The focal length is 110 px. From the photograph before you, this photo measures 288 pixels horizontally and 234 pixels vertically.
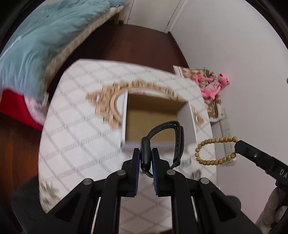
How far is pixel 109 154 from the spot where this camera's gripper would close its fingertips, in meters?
0.15

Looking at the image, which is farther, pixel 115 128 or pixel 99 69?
pixel 99 69

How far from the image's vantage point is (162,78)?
405 millimetres

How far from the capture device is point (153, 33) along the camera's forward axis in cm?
158.3

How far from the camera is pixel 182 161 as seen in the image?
29.5 centimetres

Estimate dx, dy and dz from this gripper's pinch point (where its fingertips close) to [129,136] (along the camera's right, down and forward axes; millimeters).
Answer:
(-39, 2, 149)

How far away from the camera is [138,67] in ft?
1.29

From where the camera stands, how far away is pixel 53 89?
38.7 cm

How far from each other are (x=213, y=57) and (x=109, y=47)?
115.4 cm

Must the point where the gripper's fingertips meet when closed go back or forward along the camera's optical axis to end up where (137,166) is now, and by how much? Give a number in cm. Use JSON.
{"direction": "back", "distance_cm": 4.0}

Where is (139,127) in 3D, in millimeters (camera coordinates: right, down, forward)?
(-13, 14, 297)

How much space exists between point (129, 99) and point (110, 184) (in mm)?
237

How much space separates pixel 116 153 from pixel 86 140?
3.19 inches

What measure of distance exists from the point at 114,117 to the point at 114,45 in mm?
1281

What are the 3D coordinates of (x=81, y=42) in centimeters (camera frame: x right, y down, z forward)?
(-38.7, -48.5, 45.8)

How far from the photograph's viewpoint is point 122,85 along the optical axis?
0.34 meters

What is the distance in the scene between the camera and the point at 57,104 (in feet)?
0.82

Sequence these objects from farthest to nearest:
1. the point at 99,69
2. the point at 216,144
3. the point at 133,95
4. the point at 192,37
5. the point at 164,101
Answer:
1. the point at 192,37
2. the point at 216,144
3. the point at 99,69
4. the point at 164,101
5. the point at 133,95

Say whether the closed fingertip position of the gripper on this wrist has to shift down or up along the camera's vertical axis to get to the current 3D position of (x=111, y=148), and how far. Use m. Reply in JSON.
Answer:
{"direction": "down", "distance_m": 0.031}

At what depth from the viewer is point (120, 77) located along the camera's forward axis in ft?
1.14

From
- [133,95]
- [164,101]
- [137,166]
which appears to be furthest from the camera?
[164,101]

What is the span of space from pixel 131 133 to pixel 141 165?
17.9 cm

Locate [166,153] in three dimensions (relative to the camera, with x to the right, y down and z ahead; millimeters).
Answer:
(60, 86, 292)

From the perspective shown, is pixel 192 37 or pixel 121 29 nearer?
pixel 192 37

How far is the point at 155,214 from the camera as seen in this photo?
8.42 inches

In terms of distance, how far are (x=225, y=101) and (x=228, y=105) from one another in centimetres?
4.7

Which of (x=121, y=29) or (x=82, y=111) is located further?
(x=121, y=29)
